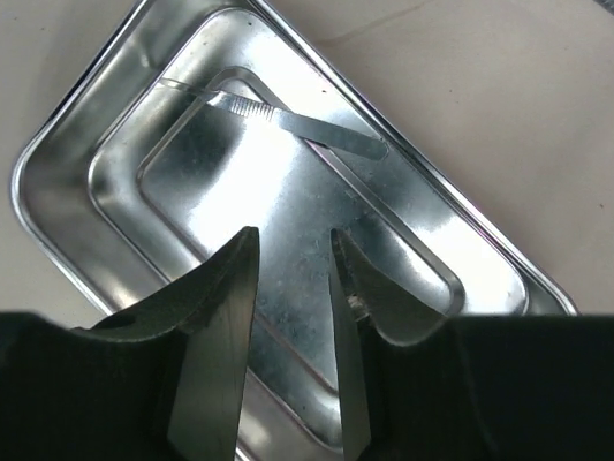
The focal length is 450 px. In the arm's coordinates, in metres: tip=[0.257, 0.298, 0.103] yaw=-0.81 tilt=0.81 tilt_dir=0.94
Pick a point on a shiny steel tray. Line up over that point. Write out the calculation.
Shiny steel tray: at (139, 178)
Where the gripper would land: (329, 208)
Offset right in the image ≈ -0.108 m
Offset up in the image ≈ 0.014 m
Image right, in the arm's axes = (cos(yaw), sin(yaw)) = (cos(-0.81), sin(-0.81)) = (0.689, -0.724)
Image up, in the arm's axes = (-sin(yaw), cos(yaw)) = (0.724, 0.689)
Move = offset right · image right + offset up · image up = -0.108 · (0.689, -0.724) + 0.014 · (0.724, 0.689) = (-0.064, 0.088) m
Target = tip + move = (0.257, 0.298) + (-0.064, 0.088) = (0.193, 0.386) m
Distance to move = √((-0.064)² + 0.088²) = 0.109 m
Lined up already (within 0.02 m)? 0.109 ≥ 0.02, so no
